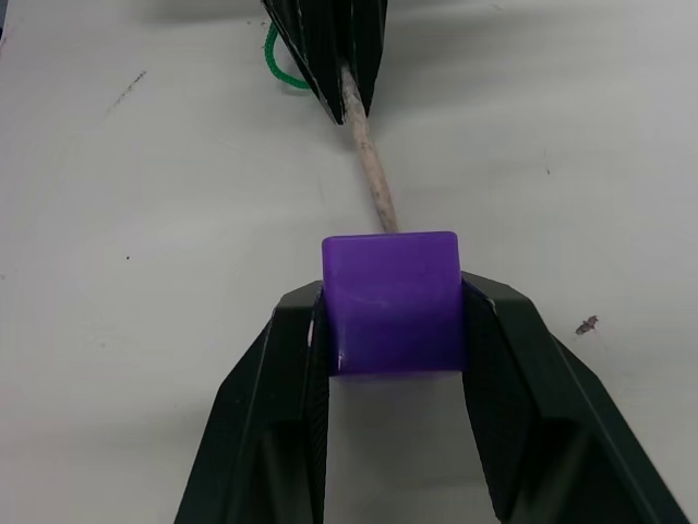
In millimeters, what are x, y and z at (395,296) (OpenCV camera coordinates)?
(9, 7, 83)

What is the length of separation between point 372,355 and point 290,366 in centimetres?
2.0

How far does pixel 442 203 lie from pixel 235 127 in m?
0.07

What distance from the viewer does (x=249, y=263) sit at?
0.372ft

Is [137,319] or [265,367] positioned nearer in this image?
[265,367]

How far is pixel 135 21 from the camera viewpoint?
14.3 cm

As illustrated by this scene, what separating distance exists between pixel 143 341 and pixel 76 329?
0.058 feet

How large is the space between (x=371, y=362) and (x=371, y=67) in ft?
0.24

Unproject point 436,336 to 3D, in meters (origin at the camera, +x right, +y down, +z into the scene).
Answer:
(0.017, 0.015, 0.081)

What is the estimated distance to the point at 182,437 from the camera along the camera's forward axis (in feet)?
0.33

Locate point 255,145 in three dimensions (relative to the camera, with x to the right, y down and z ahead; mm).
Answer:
(-28, -33, 126)

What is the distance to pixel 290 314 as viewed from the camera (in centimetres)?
7.6

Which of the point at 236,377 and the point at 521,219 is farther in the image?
the point at 521,219

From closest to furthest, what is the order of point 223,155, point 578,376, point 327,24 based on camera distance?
point 578,376, point 327,24, point 223,155

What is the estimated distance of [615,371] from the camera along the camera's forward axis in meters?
0.11

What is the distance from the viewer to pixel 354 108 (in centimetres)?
11.0

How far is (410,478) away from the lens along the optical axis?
8.3 cm

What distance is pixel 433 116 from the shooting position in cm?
13.0

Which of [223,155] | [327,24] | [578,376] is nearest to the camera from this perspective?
[578,376]

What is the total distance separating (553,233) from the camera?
4.66 inches

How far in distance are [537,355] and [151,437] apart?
0.284 ft

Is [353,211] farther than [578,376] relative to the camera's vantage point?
Yes

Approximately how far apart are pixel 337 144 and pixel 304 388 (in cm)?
8.2
